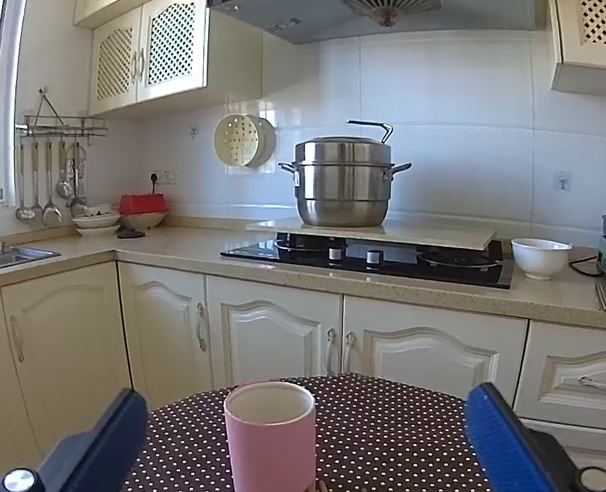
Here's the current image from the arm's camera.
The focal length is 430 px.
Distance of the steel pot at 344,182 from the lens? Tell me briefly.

That's 115.1 cm.

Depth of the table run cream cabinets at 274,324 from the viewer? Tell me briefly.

Somewhere near 105.9 cm.

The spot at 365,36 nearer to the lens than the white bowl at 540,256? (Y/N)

N

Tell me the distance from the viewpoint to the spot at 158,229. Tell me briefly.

Around 187.8 cm.

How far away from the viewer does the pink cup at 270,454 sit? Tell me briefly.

Roughly 33.3 cm.

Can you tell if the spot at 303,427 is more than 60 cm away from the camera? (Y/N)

N

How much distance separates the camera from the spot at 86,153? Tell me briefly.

Somewhere near 177.8 cm.

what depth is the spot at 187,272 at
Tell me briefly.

It's 118.2 cm away.

